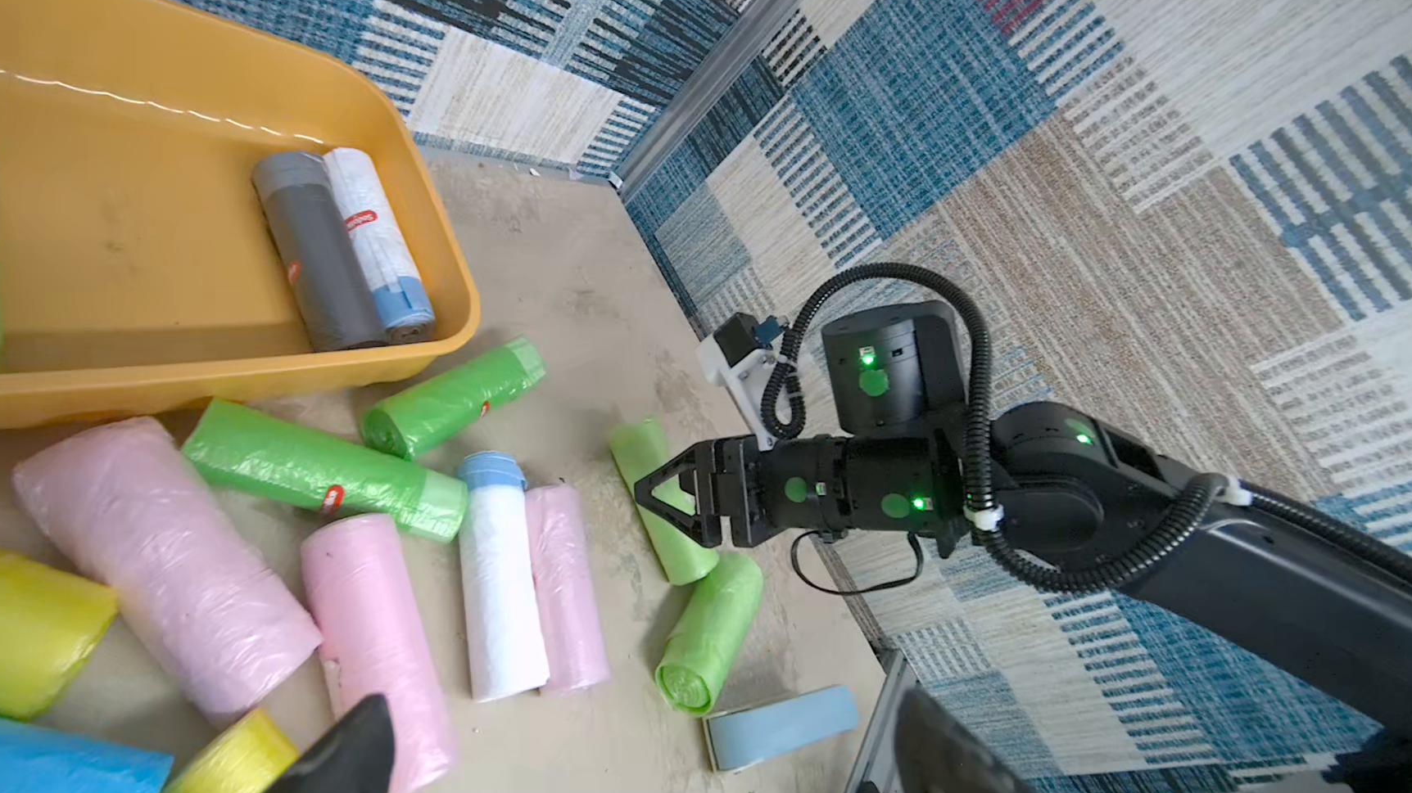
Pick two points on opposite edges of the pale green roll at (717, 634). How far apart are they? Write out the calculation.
Actual size ~ 5.5 cm
Edges: (680, 617), (741, 646)
Apparent size = sqrt((741 - 680)**2 + (646 - 617)**2) = 68 px
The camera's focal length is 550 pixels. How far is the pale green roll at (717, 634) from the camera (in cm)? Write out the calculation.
Depth = focal length * actual size / apparent size = 550 * 5.5 / 68 = 44.5 cm
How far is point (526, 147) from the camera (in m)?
0.664
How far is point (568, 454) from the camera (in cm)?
48.2
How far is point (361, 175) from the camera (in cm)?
41.0
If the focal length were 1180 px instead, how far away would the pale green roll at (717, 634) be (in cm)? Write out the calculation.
Depth = focal length * actual size / apparent size = 1180 * 5.5 / 68 = 95.4 cm
